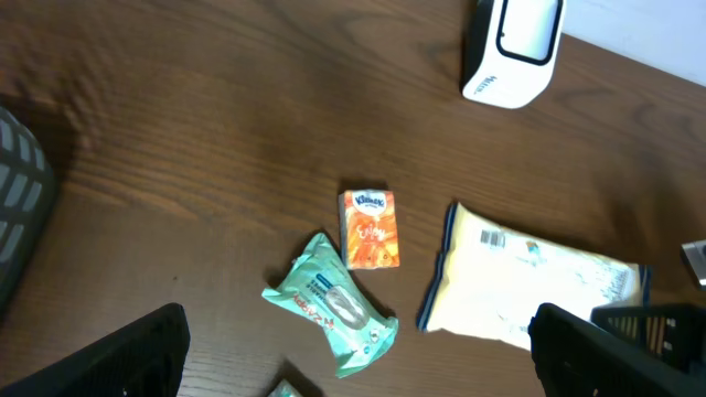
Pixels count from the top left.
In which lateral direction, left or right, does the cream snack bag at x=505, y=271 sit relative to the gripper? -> right
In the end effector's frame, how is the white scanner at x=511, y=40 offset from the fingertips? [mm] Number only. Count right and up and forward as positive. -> (167, 57, 348)
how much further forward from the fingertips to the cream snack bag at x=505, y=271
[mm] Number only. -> 238
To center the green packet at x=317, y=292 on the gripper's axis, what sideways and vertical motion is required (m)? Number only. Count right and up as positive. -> (-0.033, -0.135)
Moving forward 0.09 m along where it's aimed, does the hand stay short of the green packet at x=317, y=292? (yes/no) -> yes
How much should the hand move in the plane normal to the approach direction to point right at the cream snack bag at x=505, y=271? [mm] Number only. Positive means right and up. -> (160, -165)
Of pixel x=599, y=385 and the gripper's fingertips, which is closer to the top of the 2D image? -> the gripper's fingertips
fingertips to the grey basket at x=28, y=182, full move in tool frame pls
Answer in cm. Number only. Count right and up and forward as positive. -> (-22.1, -2.3, 14.9)
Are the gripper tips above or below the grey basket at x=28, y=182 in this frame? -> below
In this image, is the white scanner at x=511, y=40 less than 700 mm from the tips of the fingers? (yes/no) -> yes
